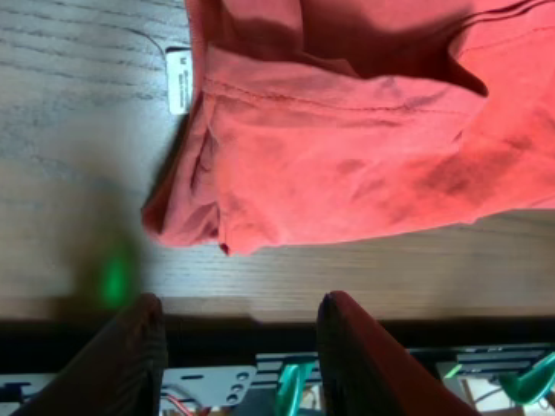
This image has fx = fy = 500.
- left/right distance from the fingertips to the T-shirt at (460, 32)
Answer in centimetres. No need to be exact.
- My estimate is 8 cm to the right.
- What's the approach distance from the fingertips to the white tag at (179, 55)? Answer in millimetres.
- About 123 mm.
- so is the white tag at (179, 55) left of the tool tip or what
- Yep.
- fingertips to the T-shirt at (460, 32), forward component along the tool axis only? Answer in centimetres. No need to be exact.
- Looks like 12 cm.
